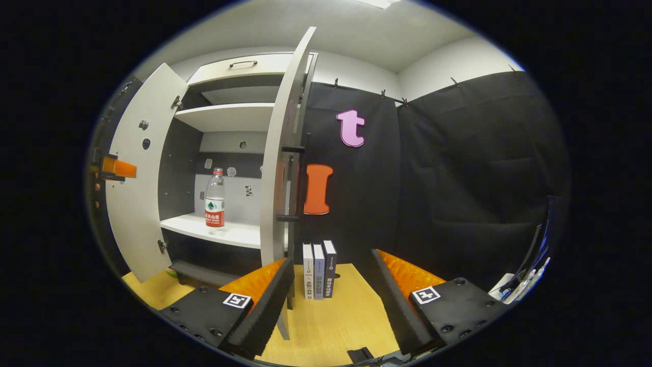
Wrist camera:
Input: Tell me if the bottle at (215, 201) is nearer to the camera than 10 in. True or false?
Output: false
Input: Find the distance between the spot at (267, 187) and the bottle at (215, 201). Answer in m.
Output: Straight line: 0.334 m.
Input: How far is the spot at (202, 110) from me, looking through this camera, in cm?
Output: About 37.9 cm from the camera.
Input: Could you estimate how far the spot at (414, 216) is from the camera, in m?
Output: Maybe 0.929 m.
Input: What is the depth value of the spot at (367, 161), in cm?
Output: Roughly 99.8 cm from the viewpoint.
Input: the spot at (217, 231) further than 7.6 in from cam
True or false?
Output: true
